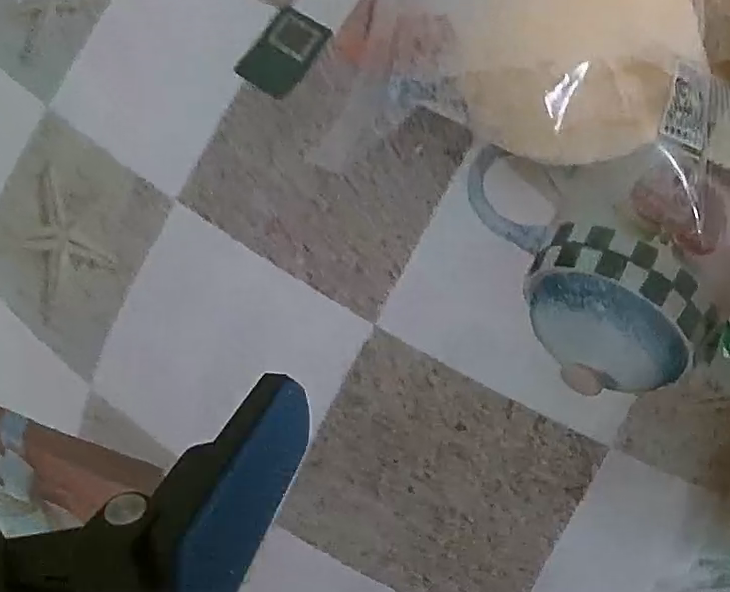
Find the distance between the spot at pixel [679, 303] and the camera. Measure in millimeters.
I'd say 137 millimeters.
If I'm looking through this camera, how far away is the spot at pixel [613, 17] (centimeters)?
About 10.8 centimeters from the camera.
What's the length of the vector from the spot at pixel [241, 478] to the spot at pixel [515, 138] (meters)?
0.086 meters
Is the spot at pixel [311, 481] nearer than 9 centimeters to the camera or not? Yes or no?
No
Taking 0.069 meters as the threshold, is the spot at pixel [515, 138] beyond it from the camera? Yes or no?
Yes
